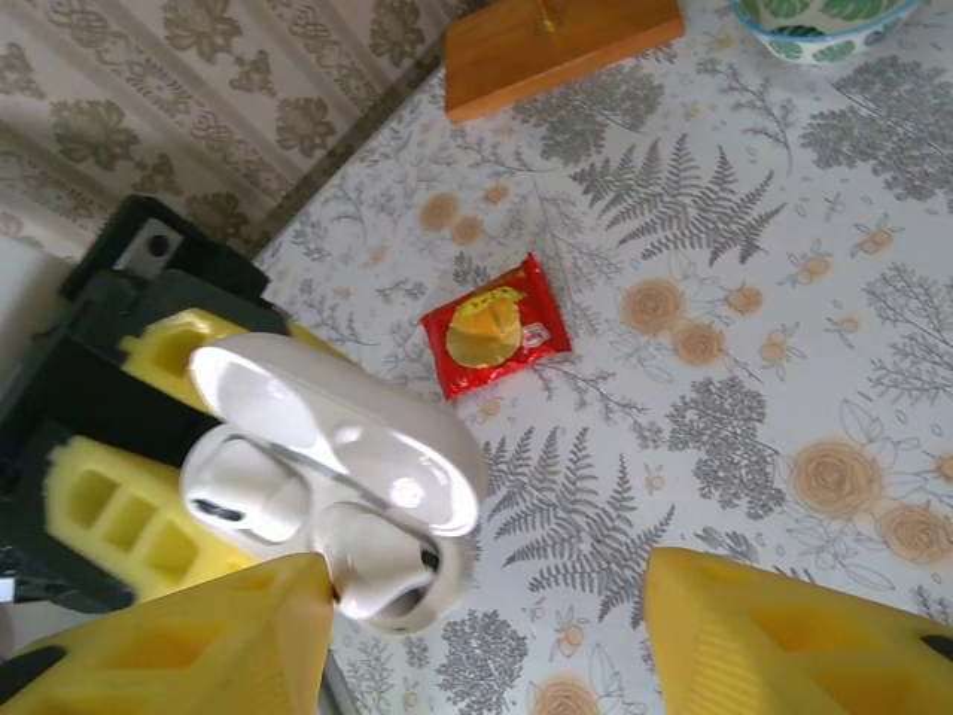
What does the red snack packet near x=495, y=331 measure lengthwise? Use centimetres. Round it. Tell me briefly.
About 10 cm, I think.
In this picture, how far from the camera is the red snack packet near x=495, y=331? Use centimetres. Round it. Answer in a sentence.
It's 42 cm away.
